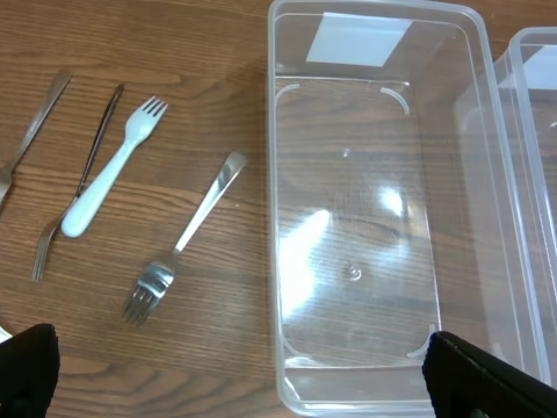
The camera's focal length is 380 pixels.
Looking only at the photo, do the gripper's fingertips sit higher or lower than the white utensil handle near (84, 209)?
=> Lower
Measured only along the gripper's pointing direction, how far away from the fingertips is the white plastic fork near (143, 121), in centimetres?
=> 29.6 centimetres
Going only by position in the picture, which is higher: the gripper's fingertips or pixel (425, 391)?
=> The gripper's fingertips
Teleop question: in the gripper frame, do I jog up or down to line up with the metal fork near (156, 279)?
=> Down
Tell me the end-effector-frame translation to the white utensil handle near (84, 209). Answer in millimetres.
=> 145 millimetres left, then 78 millimetres down, then 237 millimetres forward
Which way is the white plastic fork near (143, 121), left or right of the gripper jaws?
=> Left
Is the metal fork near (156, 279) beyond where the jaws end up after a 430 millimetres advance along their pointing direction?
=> No
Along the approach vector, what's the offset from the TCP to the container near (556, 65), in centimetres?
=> 31.5 centimetres
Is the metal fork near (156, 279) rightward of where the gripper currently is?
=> No
